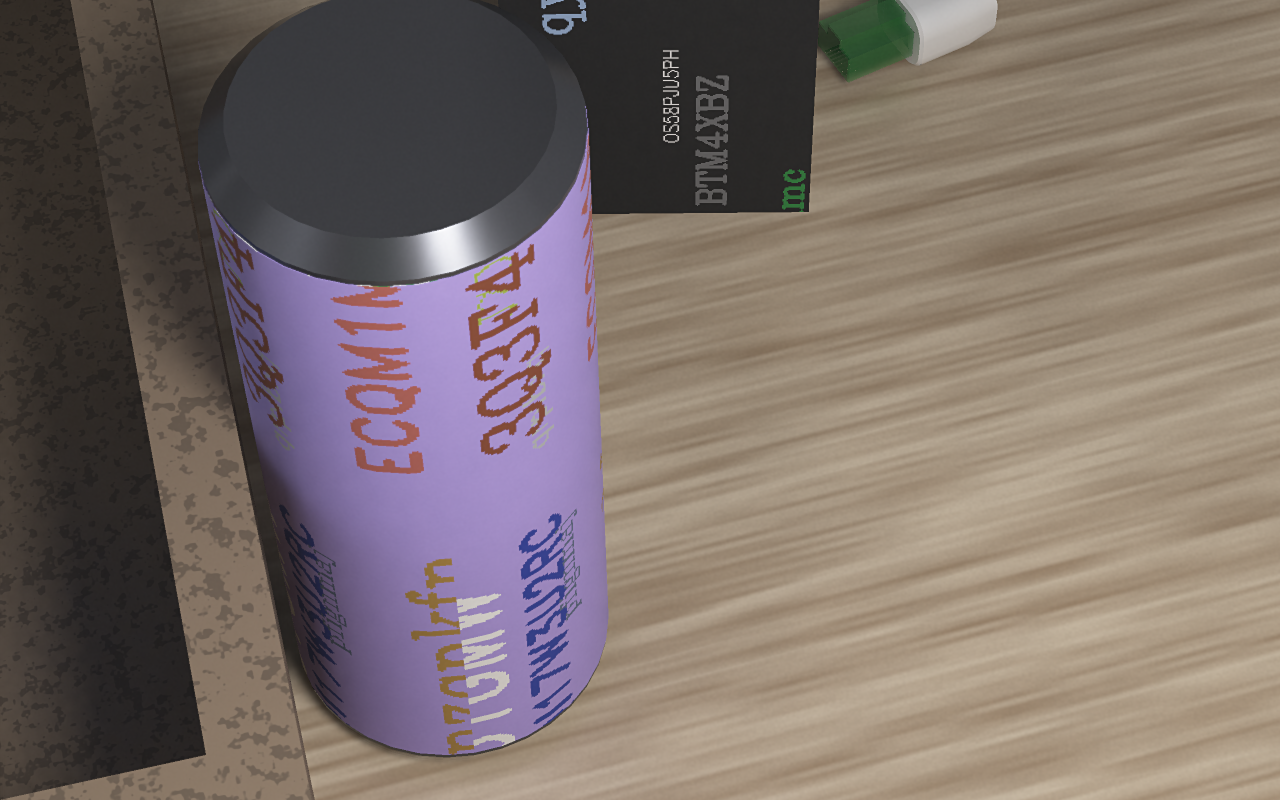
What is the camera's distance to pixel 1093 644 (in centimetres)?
49.9

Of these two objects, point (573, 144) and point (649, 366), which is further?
point (649, 366)

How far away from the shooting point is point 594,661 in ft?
1.604

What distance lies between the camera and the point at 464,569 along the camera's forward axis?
43.8 cm

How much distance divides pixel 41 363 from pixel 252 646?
0.139m

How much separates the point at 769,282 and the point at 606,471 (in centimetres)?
5.2

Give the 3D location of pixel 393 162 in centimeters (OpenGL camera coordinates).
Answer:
(-3.3, 3.2, -38.8)

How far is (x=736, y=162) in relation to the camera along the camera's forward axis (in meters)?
0.544

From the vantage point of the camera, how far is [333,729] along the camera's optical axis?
49.1 cm

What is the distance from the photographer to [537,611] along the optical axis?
1.499 ft

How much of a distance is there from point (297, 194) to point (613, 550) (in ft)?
0.469

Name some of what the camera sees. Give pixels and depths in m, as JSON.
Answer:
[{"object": "can", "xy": [419, 359], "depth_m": 0.395}]

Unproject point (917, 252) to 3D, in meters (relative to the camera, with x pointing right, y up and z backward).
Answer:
(0.052, 0.028, -0.550)

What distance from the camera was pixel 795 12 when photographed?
511 millimetres

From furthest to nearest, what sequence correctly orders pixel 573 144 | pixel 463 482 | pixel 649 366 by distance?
pixel 649 366 → pixel 463 482 → pixel 573 144

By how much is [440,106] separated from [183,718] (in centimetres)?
14.2

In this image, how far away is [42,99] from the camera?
57.2 cm

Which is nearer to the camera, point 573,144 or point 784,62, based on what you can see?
point 573,144
